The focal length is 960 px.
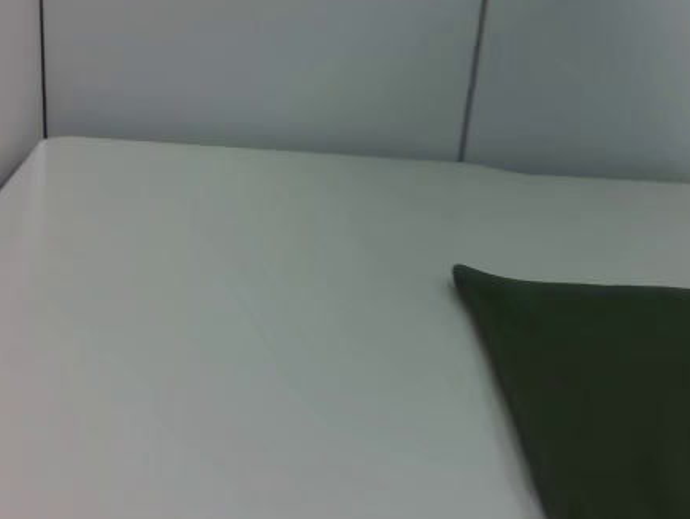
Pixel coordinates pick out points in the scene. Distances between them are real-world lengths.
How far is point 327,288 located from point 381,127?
0.302 meters

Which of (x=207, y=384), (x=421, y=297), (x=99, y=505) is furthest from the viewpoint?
(x=421, y=297)

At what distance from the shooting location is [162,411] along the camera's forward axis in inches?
17.91

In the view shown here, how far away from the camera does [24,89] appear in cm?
79.4

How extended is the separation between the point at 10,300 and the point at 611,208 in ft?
1.587

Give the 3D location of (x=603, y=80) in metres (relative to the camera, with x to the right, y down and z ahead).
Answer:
(0.227, -0.158, 0.862)

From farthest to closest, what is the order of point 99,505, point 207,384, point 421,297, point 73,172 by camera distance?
1. point 73,172
2. point 421,297
3. point 207,384
4. point 99,505

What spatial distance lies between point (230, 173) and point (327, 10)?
166mm

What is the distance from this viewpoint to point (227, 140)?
0.870 m

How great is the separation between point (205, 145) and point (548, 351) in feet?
1.420

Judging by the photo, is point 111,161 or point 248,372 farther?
point 111,161

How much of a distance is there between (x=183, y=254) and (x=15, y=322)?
0.446ft

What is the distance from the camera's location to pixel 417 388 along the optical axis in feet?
1.638

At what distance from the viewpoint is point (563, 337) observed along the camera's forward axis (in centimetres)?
56.5

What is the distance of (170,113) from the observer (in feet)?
2.812

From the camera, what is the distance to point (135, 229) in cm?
66.5

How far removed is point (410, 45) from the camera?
2.768ft

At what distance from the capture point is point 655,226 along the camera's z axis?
0.766 metres

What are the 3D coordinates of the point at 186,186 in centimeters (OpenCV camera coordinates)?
(-12.5, -5.7, 75.5)

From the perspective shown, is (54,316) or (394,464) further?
(54,316)

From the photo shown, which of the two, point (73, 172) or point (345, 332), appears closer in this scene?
point (345, 332)

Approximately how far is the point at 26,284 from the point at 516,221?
1.219ft

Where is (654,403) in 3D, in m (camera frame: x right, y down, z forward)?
(0.159, 0.074, 0.504)
